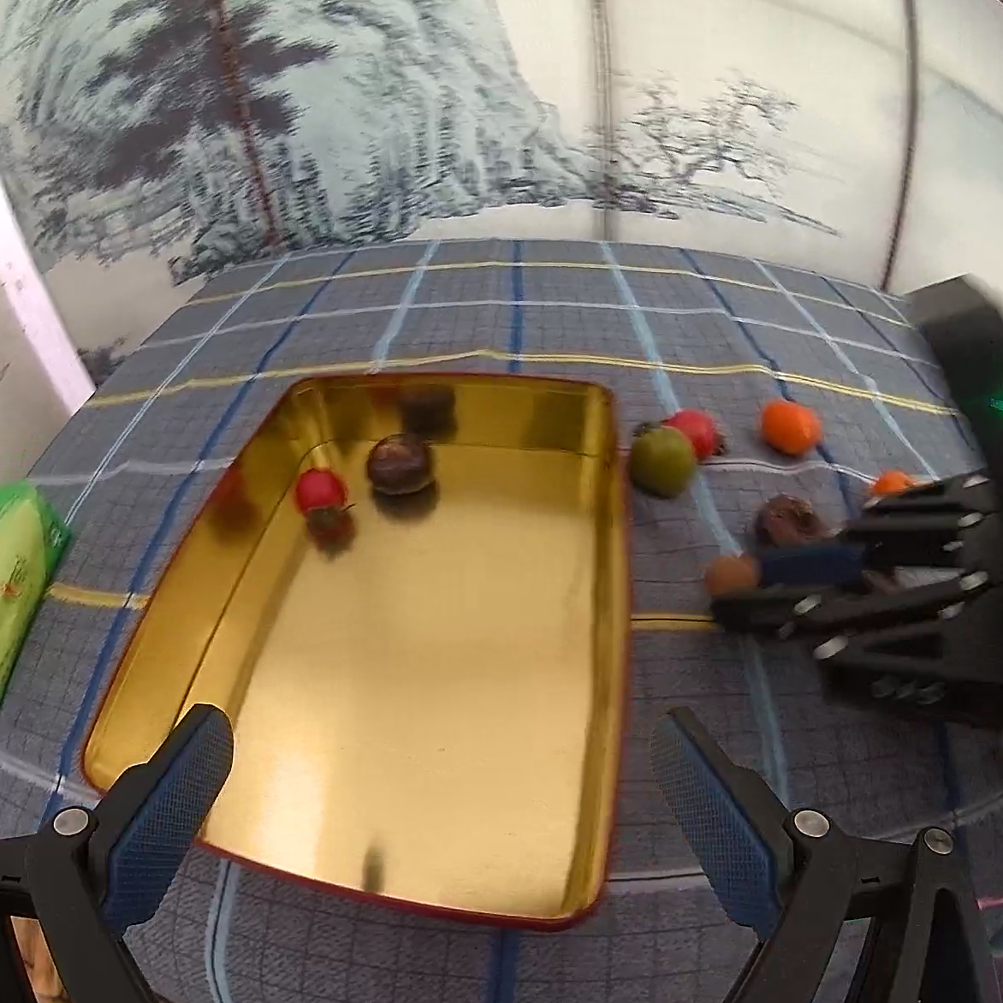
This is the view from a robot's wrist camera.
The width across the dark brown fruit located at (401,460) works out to 35 millimeters.
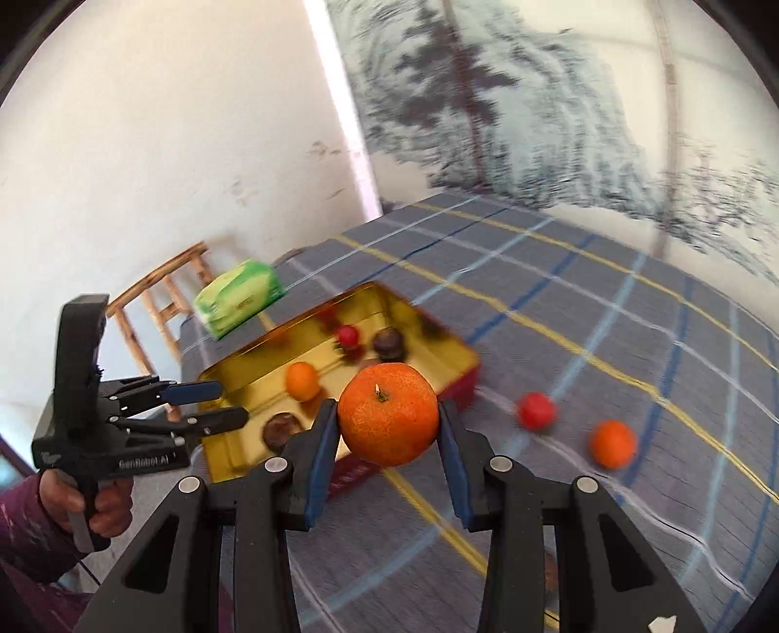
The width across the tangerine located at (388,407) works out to 37 millimeters.
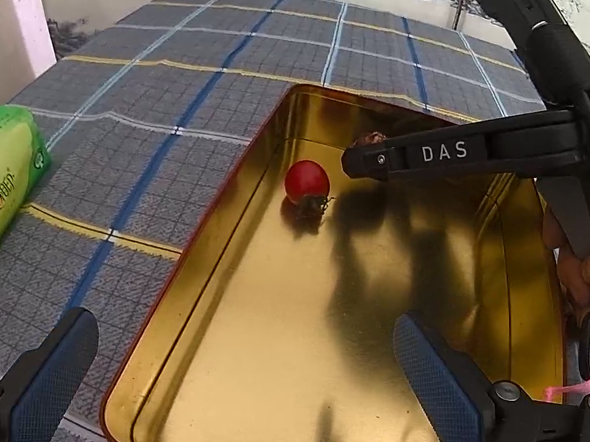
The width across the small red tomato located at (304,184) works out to 27 millimeters.
